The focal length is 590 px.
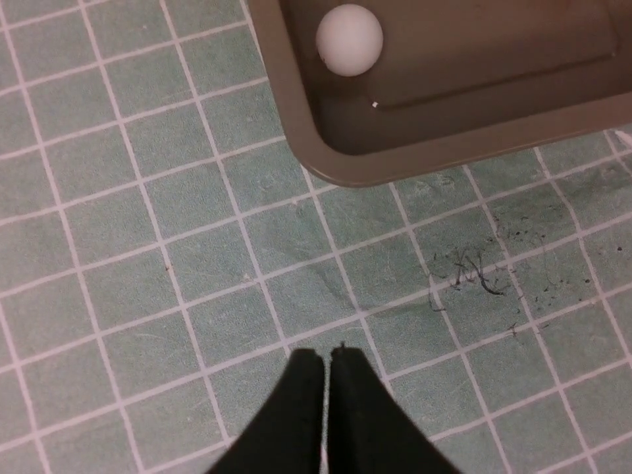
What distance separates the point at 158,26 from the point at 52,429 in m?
0.249

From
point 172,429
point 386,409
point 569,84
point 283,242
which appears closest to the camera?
point 386,409

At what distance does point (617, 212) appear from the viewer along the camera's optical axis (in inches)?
14.65

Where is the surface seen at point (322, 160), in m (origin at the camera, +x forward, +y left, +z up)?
(0.272, -0.003, 0.035)

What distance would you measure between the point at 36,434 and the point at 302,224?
0.187 metres

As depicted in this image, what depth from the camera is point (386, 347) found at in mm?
347

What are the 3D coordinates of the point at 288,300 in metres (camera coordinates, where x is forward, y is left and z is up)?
(0.349, 0.016, -0.038)

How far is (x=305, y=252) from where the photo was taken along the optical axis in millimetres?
356

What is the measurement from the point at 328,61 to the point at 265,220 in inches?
3.95

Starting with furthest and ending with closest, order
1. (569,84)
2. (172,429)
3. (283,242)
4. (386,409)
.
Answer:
(569,84) > (283,242) > (172,429) > (386,409)

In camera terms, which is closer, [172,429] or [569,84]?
[172,429]

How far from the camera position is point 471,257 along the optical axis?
361 mm

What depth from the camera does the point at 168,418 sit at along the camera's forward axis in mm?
330

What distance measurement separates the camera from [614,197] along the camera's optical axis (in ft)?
1.224

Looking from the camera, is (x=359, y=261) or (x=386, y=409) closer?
(x=386, y=409)

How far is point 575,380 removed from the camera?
1.156ft

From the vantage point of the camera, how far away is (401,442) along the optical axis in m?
0.080

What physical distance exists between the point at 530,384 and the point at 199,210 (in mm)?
221

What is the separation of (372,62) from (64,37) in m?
0.192

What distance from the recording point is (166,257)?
1.146 feet

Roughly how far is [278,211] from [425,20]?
0.159m

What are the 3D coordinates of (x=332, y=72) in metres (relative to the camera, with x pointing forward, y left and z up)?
(0.373, -0.010, 0.103)

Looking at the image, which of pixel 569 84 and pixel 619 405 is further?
pixel 569 84
